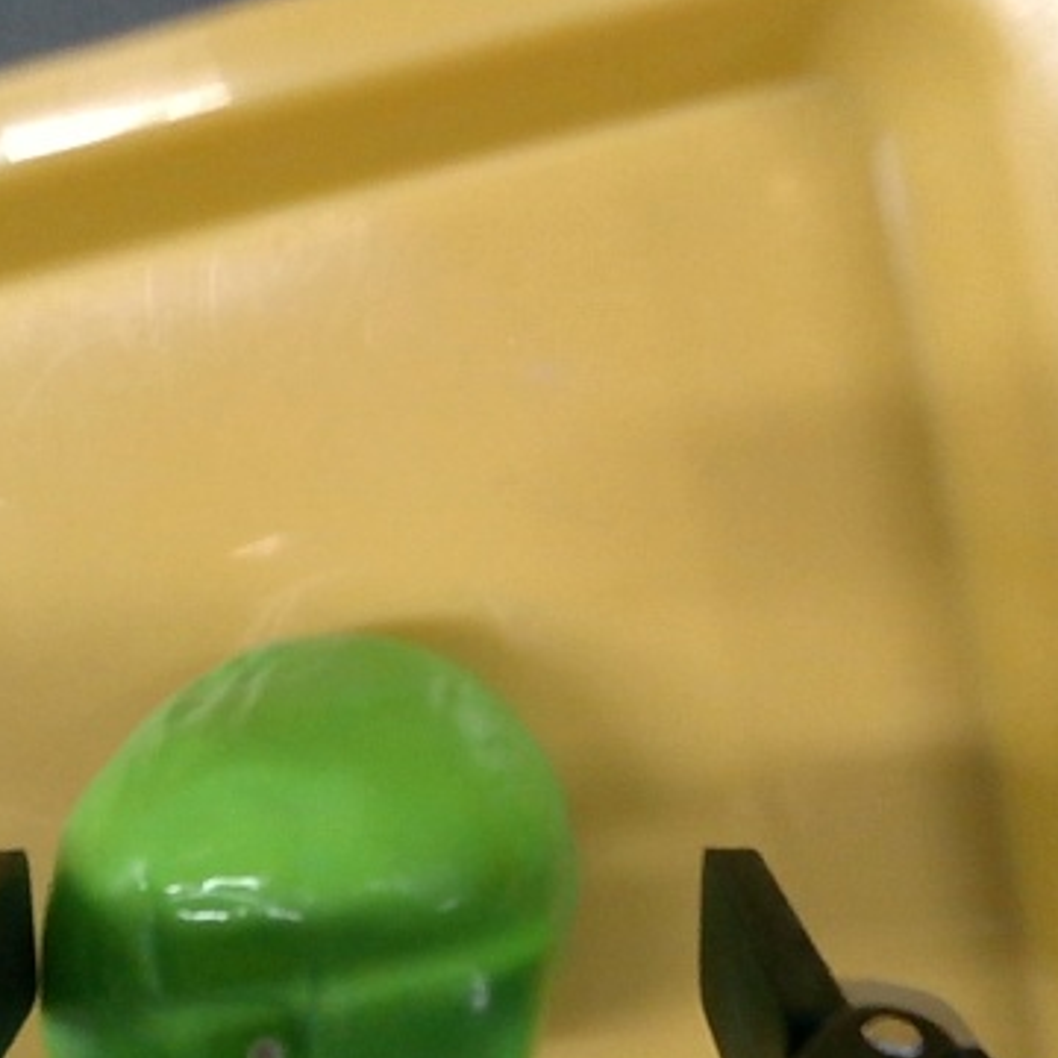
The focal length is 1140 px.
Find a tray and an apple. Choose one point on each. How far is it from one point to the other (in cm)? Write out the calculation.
Tray: at (354, 104), depth ≈ 16.7 cm
Apple: at (310, 912), depth ≈ 13.1 cm
Difference in the image plane ≈ 10.5 cm
Depth difference = 16.7 - 13.1 = 3.6 cm
Total distance = √(difference in the image plane² + depth difference²) = √(10.5² + 3.6²) = 11.1 cm
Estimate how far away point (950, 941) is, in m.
0.189
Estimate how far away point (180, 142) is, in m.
0.170
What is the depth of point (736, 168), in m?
0.176
